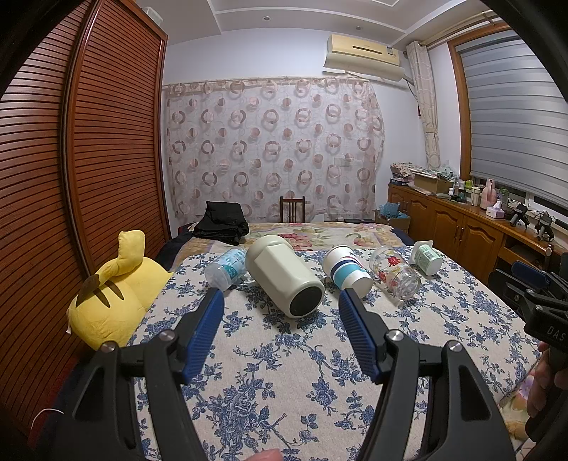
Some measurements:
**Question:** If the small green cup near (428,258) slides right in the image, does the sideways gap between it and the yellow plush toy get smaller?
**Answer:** no

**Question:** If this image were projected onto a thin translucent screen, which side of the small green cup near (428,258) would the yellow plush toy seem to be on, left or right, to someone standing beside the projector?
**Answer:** left

